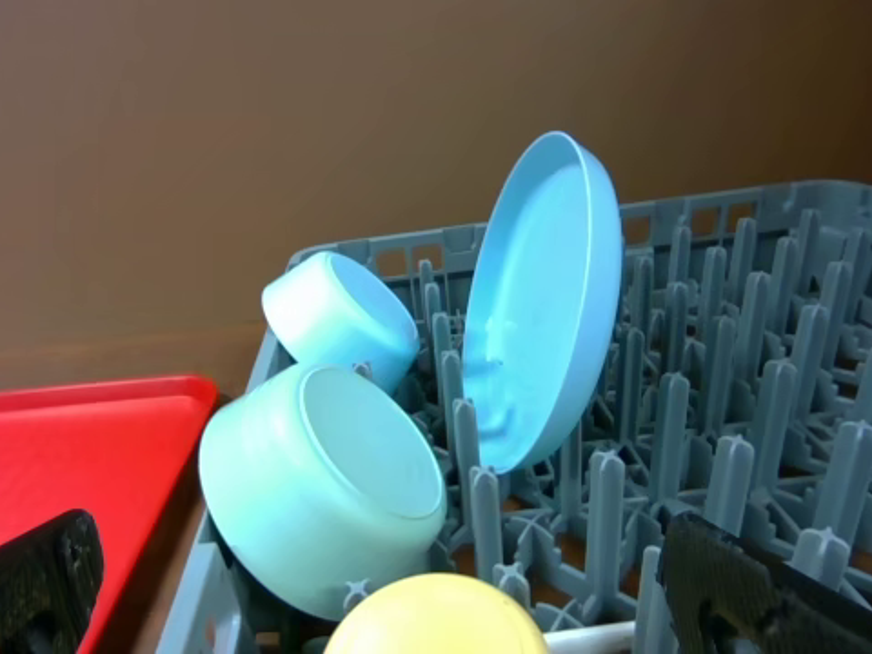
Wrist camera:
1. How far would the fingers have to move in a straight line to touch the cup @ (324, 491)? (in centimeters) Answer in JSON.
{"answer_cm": 13.7}
